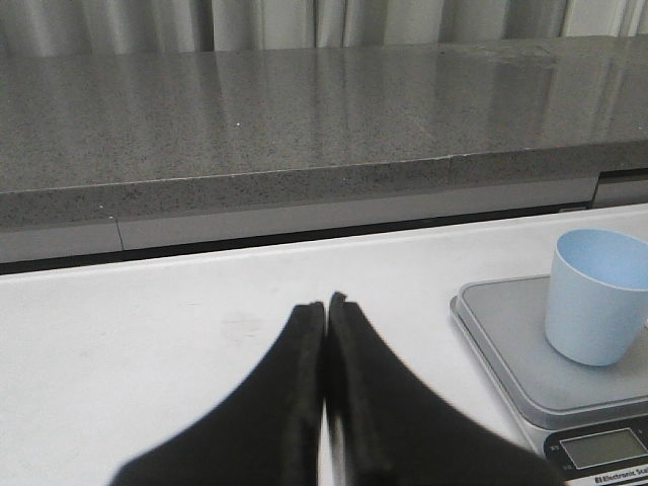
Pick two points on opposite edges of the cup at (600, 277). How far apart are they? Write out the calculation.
Real span ≈ 10.1 cm
Endpoints: (591, 365), (605, 230)
Span in the image = √((605 − 591)² + (365 − 230)²) = 136 px
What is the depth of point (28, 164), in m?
0.543
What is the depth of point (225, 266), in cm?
54.4
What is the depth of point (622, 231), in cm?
60.7
